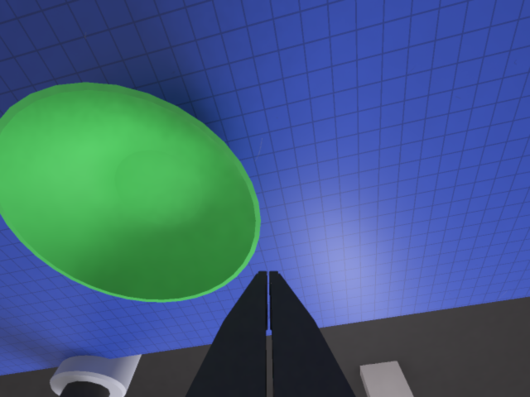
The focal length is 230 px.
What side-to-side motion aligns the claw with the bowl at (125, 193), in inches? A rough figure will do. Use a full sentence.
The side offset from the fingertips to the bowl at (125, 193) works out to 4 inches to the left.
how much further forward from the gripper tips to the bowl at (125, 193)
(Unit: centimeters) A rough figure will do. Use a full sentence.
The remaining forward travel before the fingers are even with the bowl at (125, 193) is 6 centimeters.
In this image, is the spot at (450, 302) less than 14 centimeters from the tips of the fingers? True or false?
False.
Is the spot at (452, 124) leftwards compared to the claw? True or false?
False.
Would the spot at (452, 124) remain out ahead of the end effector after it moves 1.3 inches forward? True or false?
True.
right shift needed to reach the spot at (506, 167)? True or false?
True.
